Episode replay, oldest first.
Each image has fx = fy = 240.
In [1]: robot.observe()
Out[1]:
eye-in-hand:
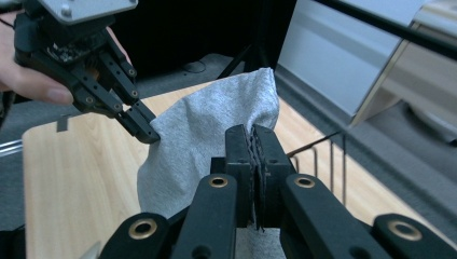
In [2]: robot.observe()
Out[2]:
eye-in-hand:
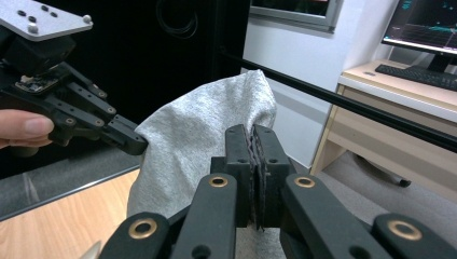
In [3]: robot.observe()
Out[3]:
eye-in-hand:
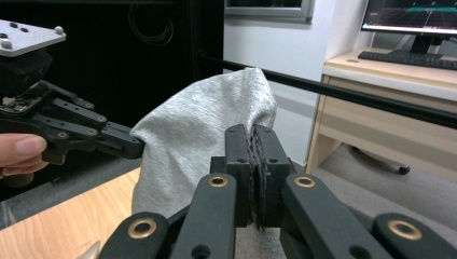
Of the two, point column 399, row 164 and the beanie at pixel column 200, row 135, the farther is point column 399, row 164.
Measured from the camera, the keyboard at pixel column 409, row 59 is 1.1 m away.
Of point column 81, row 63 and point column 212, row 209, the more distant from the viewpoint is point column 81, row 63.
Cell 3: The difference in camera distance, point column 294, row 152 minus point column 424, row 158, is 0.5 m.
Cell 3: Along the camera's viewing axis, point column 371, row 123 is 1.2 m out.
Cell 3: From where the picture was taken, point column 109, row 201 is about 0.5 m away.
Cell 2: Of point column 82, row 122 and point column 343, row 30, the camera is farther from point column 343, row 30.
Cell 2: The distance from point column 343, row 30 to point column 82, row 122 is 1.3 m.
